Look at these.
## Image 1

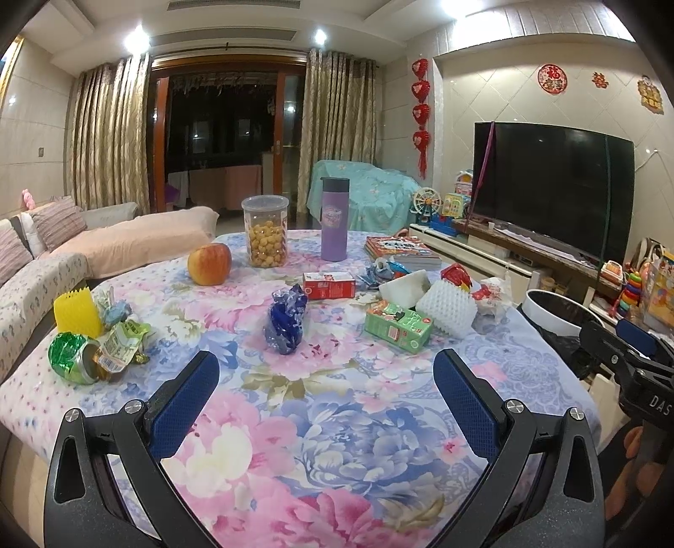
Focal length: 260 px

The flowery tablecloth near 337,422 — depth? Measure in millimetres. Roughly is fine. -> 214
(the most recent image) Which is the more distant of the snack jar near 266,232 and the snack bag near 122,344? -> snack jar
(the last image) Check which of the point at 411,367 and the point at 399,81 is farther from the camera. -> point at 399,81
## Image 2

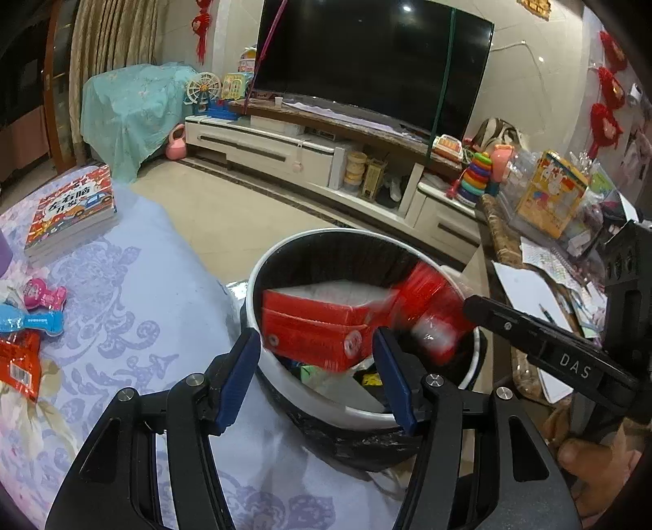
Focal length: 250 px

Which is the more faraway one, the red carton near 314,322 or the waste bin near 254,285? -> waste bin
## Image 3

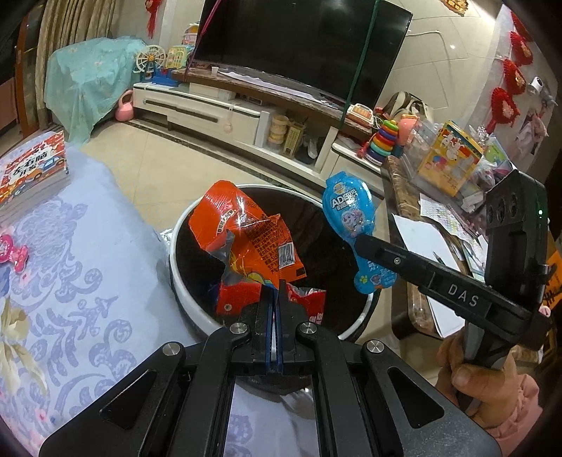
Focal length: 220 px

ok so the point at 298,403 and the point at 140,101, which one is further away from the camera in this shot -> point at 140,101
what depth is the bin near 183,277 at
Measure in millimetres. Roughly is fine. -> 157
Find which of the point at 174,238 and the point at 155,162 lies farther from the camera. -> point at 155,162
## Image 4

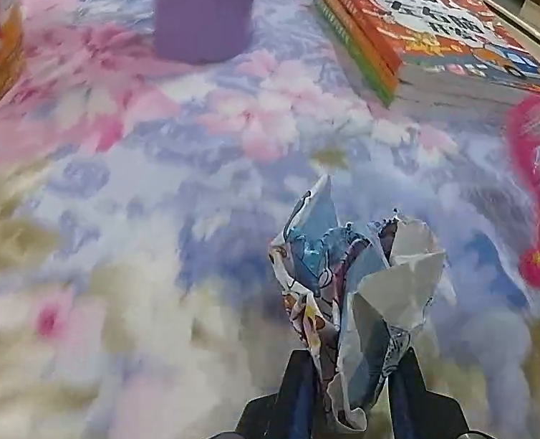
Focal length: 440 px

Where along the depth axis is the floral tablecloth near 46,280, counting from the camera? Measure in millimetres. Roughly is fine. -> 140
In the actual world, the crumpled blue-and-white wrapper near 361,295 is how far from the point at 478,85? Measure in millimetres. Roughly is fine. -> 204
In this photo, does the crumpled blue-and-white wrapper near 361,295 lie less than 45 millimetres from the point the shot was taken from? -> No
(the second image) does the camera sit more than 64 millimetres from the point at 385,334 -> Yes
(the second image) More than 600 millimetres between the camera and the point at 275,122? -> Yes
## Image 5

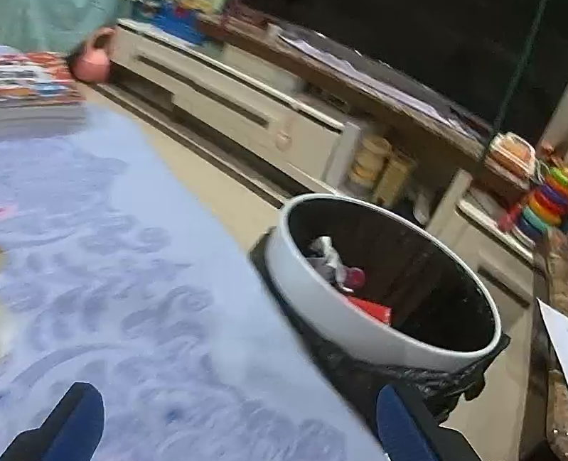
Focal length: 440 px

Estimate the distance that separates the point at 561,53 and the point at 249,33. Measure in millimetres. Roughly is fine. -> 1032
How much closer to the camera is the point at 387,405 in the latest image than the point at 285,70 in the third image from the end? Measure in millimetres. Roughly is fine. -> 856
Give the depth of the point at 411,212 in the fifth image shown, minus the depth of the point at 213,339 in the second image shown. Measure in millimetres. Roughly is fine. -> 1232
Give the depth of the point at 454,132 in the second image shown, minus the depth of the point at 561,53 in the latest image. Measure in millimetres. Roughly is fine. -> -132
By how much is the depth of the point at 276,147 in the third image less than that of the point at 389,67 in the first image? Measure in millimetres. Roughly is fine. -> 1137
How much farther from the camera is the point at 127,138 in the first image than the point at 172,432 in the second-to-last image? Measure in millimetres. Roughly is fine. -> 1602
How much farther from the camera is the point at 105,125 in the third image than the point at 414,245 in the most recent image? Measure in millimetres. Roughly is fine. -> 815
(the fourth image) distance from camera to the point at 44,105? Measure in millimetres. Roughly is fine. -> 207
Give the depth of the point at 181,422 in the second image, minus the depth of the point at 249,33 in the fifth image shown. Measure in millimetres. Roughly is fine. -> -1393
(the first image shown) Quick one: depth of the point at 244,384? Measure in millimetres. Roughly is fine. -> 253
